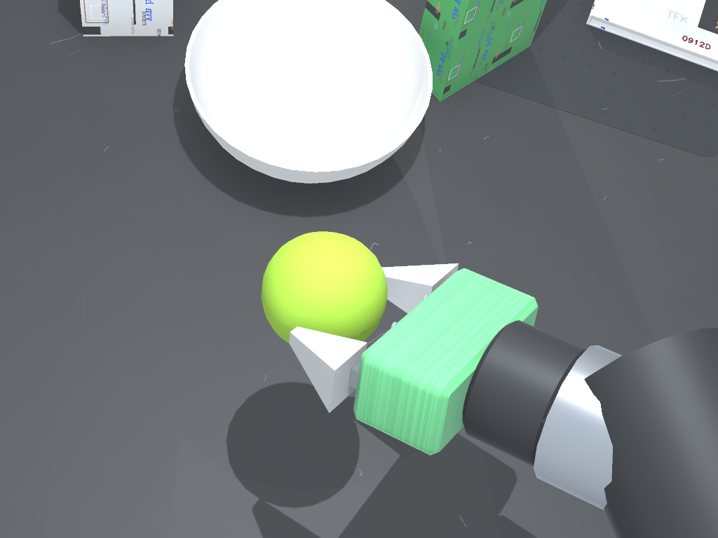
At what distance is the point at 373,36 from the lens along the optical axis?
996 millimetres

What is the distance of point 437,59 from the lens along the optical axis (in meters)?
0.99

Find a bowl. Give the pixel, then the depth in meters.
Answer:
(308, 84), 1.008 meters

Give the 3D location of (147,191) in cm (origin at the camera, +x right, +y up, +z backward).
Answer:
(-15.2, 5.6, -94.8)

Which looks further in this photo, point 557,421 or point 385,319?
point 385,319

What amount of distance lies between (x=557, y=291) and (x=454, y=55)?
190 mm

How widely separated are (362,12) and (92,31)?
0.21m

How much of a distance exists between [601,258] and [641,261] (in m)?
0.03

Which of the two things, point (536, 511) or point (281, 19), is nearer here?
point (536, 511)

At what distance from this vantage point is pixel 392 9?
97.5 centimetres

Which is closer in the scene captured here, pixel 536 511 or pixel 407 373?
pixel 407 373

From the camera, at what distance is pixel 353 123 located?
99.4 centimetres

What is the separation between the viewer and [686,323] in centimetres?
94.7

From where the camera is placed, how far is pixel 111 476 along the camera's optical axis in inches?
33.05

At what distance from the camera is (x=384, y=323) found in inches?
36.13

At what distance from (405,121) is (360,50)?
0.264ft

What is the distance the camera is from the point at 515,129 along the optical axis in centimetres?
101.6

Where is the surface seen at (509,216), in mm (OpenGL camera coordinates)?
(111, 39, -975)
